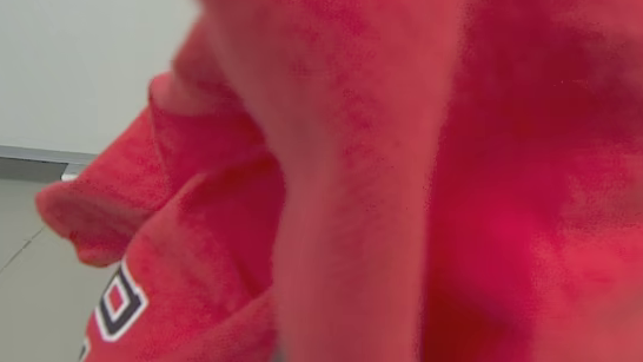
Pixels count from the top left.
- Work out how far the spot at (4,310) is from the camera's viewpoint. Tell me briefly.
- That's 31.5 inches.
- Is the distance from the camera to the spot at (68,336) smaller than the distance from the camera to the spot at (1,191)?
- Yes.
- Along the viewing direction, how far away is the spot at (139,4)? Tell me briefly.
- Around 29.3 inches.
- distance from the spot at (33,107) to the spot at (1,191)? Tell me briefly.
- It's about 7.1 inches.
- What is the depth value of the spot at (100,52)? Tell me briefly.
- That's 31.6 inches.
